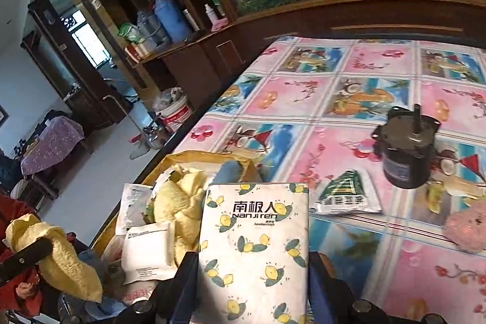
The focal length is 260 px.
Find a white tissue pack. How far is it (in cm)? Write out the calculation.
Position in the image: (253, 235)
Edge pixels: (198, 256), (307, 259)
Apparent size = √((307 − 198)² + (259 − 256)²) = 109 px
True size ≈ 4.9 cm
Depth = focal length × true size / apparent size = 260 × 4.9 / 109 = 11.7 cm
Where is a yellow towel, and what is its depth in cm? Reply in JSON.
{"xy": [62, 269], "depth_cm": 19.6}
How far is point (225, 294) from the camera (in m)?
0.104
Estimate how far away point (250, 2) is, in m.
1.176
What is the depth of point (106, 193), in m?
2.163
